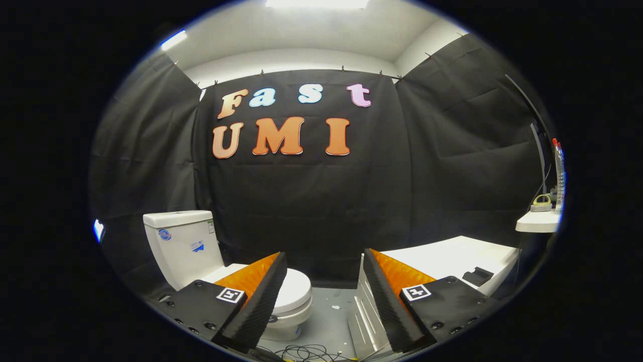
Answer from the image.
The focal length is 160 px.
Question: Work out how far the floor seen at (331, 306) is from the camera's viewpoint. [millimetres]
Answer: 648 millimetres

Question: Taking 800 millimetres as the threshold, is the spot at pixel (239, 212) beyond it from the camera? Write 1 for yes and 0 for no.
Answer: 1

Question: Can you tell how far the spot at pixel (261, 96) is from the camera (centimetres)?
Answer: 115.8 centimetres

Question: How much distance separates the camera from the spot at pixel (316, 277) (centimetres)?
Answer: 105.8 centimetres

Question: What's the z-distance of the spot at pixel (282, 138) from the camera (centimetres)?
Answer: 112.6 centimetres

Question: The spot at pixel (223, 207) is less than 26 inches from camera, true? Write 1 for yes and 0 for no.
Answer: 0

